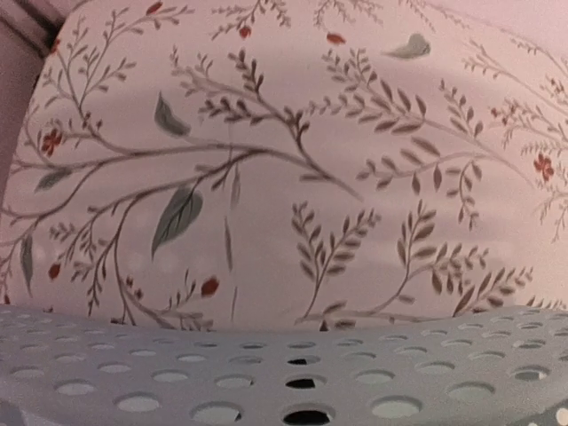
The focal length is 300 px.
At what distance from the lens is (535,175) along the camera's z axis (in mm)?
112

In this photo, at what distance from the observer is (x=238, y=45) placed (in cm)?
12.9

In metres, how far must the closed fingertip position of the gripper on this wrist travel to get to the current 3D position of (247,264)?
0.040

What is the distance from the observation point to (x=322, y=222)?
0.381ft

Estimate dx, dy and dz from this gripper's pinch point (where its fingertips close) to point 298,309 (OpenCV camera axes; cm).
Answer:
(0.6, -1.3, 1.8)

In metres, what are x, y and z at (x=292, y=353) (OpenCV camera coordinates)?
(0.003, 0.042, 0.081)

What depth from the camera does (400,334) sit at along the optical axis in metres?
0.093

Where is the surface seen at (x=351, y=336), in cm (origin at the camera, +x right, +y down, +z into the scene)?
(2.5, 4.5, 9.7)

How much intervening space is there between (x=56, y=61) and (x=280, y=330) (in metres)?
0.200

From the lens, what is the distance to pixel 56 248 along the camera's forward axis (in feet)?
0.399

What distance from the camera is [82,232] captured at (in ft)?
0.399

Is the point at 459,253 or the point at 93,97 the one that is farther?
the point at 93,97

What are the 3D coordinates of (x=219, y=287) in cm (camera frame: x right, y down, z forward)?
(-2.4, 3.1, 11.5)

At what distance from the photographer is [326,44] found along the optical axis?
126mm

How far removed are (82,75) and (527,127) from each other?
242 millimetres

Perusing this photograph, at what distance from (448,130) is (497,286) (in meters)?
0.073

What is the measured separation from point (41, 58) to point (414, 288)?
0.939ft

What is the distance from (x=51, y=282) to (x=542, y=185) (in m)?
0.251

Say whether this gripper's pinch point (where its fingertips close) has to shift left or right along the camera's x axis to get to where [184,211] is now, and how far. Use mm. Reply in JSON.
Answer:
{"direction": "left", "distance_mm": 40}

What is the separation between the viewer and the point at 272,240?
0.116 metres

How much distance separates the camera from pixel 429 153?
11.7 cm

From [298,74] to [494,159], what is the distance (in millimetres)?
99
